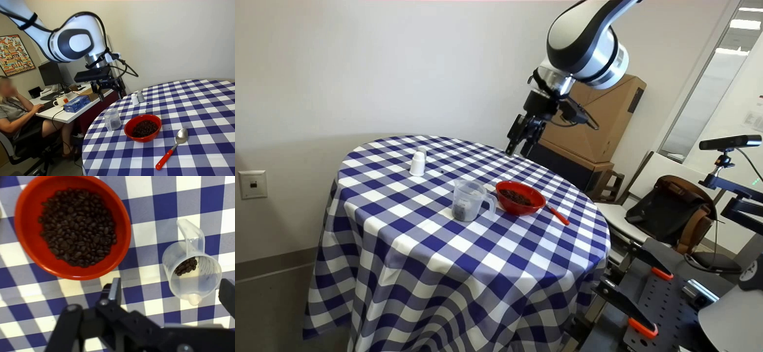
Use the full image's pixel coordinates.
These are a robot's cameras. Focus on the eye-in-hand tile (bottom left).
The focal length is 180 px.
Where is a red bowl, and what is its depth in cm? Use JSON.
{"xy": [29, 226], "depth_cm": 27.9}
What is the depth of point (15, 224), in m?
0.26
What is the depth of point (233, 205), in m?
0.33
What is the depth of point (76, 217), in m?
0.29
